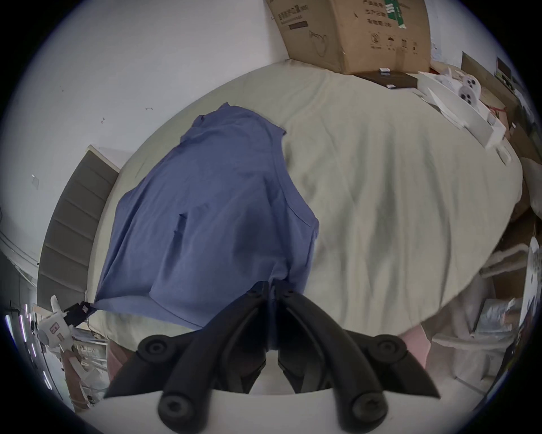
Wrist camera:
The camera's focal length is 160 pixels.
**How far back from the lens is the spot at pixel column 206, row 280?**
19 centimetres

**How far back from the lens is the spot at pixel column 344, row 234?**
17 centimetres

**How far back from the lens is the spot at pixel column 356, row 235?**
16 centimetres

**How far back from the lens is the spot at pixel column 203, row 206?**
25 centimetres

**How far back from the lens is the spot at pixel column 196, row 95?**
74 centimetres

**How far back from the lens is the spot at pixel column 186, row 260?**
21 centimetres

